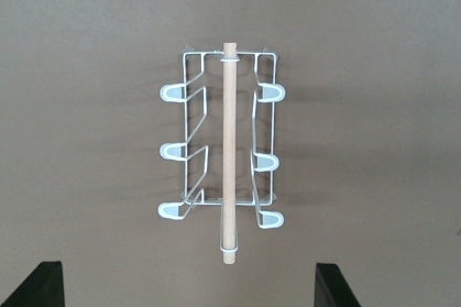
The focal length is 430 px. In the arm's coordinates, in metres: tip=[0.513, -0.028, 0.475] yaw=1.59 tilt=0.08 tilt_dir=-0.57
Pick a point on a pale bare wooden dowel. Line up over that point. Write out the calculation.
Pale bare wooden dowel: at (230, 46)
Spot straight below the gripper: (222, 121)
Offset right in the image ≈ 0.015 m
Offset up in the image ≈ 0.103 m
Image right, in the arm's axes = (cos(yaw), sin(yaw)) = (cos(1.59), sin(1.59)) = (-0.019, 1.000)
Image up, in the arm's axes = (-sin(yaw), cos(yaw)) = (-1.000, -0.019)
Move = offset right · image right + offset up · image up = 0.015 · (-0.019, 1.000) + 0.103 · (-1.000, -0.019) = (-0.103, 0.013) m
Target = tip + move = (0.513, -0.028) + (-0.103, 0.013) = (0.410, -0.015) m
Distance to move = √((-0.103)² + 0.013²) = 0.104 m
Lined up before moving (within 0.02 m)? 0.104 ≥ 0.02, so no
